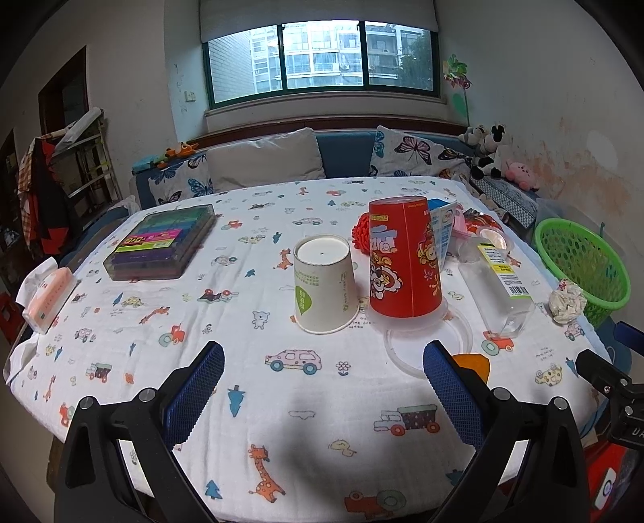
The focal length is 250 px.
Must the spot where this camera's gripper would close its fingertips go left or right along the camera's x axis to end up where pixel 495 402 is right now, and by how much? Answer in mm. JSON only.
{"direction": "right", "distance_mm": 57}

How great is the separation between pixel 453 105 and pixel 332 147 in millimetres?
1220

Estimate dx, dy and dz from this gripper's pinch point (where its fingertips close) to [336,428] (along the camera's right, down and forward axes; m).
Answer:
(0.013, 0.092, 0.044)

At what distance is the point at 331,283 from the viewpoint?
22.1 cm

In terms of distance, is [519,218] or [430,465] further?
[519,218]

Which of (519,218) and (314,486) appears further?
(519,218)

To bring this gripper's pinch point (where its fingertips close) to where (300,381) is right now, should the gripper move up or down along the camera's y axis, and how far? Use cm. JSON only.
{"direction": "down", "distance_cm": 6.4}

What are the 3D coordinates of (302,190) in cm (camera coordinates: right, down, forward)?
(-4.5, -20.4, 58.6)

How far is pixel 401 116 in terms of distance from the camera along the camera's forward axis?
5.251 ft

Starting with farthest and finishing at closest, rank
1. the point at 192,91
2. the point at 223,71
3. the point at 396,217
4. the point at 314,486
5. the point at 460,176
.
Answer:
the point at 223,71 > the point at 192,91 > the point at 460,176 > the point at 396,217 > the point at 314,486

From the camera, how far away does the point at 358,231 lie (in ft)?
1.092

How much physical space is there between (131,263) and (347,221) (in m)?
0.396

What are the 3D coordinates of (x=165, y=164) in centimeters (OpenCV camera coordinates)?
(-95.9, -67.3, 120.2)

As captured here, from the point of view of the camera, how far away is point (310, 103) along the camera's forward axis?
5.302 feet

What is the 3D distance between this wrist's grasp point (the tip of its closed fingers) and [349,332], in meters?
0.129

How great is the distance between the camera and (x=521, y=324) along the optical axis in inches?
8.14

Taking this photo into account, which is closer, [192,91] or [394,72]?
[192,91]

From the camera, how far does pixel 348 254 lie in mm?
220

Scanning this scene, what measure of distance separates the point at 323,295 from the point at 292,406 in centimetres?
10.5

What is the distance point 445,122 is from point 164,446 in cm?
207.0

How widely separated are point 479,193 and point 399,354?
1.366 meters

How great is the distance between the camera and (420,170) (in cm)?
114.9

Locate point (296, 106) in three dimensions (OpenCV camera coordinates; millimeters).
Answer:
(-198, -1322, 1624)

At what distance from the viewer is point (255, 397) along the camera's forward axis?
0.199m

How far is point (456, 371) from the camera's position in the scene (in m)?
0.079

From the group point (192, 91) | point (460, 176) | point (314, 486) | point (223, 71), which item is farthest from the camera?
point (223, 71)

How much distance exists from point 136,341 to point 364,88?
88.27 inches
